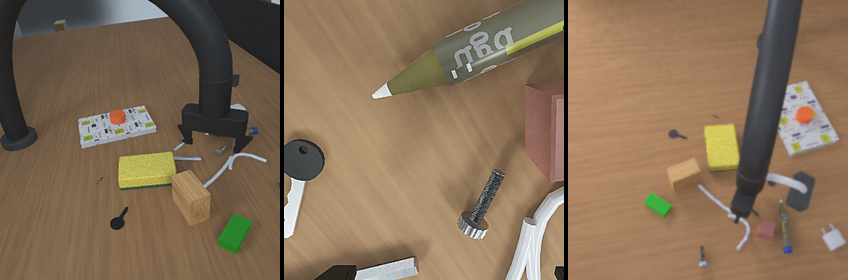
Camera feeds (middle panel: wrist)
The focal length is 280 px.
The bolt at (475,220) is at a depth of 13.0 cm.
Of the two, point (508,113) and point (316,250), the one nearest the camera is point (508,113).
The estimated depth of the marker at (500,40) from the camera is 9.7 cm.
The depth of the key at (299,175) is 13.3 cm.
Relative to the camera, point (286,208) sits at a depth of 13.9 cm.
